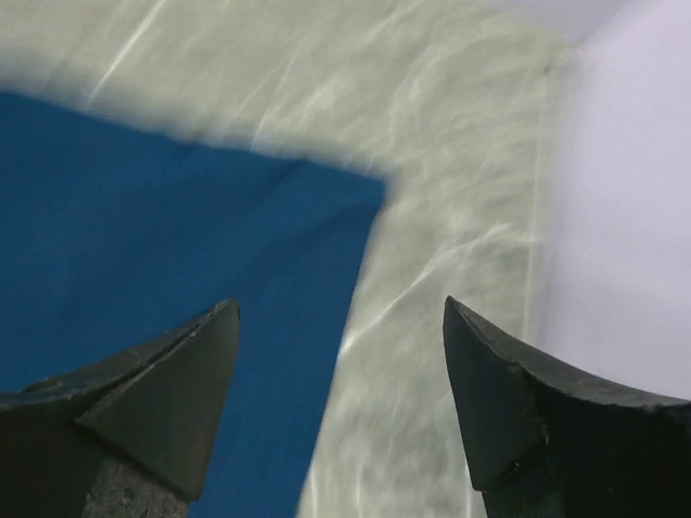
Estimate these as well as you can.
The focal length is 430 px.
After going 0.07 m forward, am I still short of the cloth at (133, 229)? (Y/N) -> Y
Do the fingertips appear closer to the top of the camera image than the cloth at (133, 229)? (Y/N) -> N
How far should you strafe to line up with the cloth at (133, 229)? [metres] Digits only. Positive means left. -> 0.152
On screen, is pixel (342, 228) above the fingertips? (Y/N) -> Y
